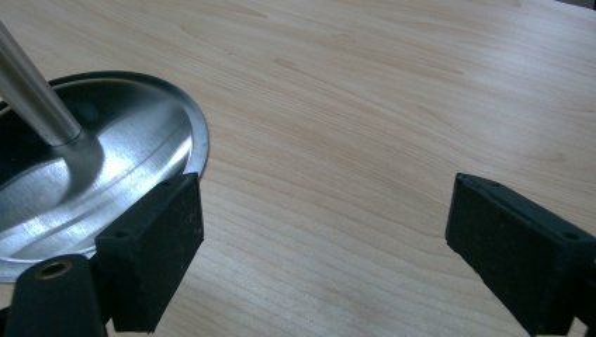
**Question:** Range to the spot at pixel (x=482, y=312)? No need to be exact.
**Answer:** Its depth is about 14cm.

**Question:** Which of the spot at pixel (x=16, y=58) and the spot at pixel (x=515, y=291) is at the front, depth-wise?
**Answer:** The spot at pixel (x=515, y=291) is nearer.

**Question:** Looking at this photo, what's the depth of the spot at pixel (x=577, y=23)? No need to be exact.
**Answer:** It's 30cm away.

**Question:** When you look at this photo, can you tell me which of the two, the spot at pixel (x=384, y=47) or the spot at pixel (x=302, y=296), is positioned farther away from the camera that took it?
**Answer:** The spot at pixel (x=384, y=47) lies farther out.

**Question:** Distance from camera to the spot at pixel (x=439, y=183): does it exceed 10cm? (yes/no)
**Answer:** Yes

